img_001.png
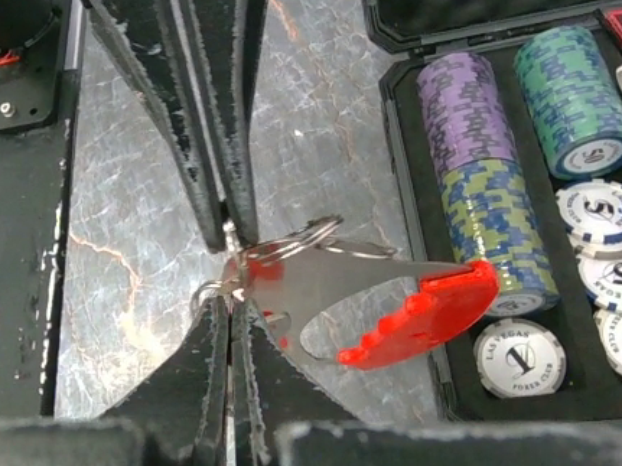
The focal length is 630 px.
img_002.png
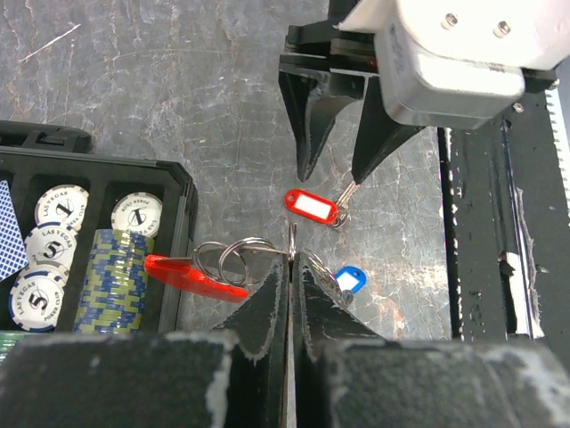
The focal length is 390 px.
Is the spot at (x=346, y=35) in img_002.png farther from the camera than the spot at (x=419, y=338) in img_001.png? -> Nope.
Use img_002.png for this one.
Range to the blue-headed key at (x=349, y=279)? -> 31.2 cm.
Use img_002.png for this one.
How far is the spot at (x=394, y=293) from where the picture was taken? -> 31.8 cm.
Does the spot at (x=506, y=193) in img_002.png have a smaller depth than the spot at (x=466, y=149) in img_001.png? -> Nope.
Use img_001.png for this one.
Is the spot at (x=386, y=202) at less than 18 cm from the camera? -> Nope.
